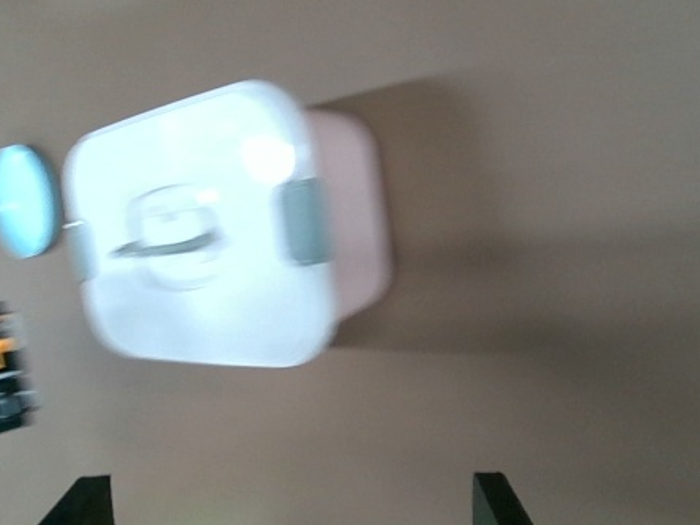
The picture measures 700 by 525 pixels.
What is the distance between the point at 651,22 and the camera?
44.4 cm

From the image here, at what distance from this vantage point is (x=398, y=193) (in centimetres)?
59.1

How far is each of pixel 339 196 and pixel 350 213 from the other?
0.88 inches

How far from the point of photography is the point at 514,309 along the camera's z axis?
0.54 metres

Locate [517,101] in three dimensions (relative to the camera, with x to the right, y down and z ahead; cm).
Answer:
(14.0, -13.4, 51.1)

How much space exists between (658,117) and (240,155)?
319 millimetres

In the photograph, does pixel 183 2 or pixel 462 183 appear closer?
pixel 462 183

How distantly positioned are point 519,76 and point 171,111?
30.0 cm

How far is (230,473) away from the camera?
82.4 centimetres

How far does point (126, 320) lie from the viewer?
63.0 cm

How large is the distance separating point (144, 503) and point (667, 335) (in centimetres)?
83.0

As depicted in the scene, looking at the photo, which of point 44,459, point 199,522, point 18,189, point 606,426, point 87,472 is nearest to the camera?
point 606,426

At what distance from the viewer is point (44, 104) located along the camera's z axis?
931 mm

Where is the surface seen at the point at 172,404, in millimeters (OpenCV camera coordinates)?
(-257, 205, 874)

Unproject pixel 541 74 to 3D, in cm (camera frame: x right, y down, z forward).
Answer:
(15.4, -15.2, 49.5)

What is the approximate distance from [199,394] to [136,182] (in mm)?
363

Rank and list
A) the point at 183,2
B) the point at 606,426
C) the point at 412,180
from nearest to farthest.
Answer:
the point at 606,426
the point at 412,180
the point at 183,2

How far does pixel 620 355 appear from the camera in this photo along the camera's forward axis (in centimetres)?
49.8

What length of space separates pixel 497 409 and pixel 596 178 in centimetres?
22.7

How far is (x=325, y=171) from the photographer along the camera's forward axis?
49.7cm

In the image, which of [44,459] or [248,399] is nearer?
[248,399]

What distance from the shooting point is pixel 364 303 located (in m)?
0.58

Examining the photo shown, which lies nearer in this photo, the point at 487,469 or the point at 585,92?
the point at 585,92
